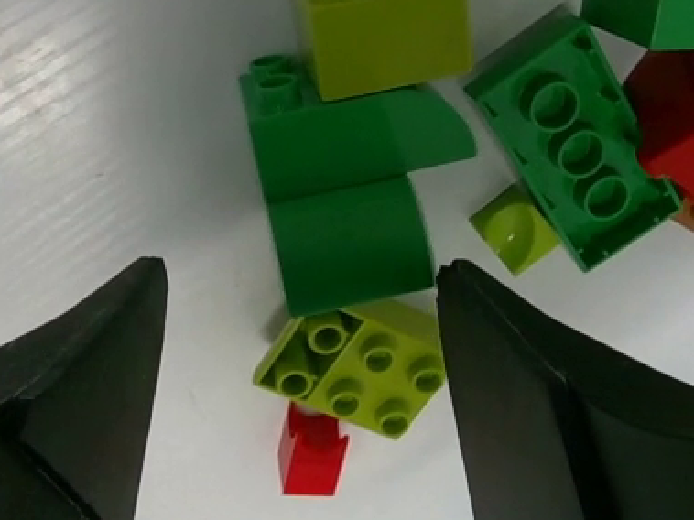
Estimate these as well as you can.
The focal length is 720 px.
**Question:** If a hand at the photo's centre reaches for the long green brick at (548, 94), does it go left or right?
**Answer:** Right

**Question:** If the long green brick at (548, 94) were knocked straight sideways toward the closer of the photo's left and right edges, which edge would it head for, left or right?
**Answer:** Right

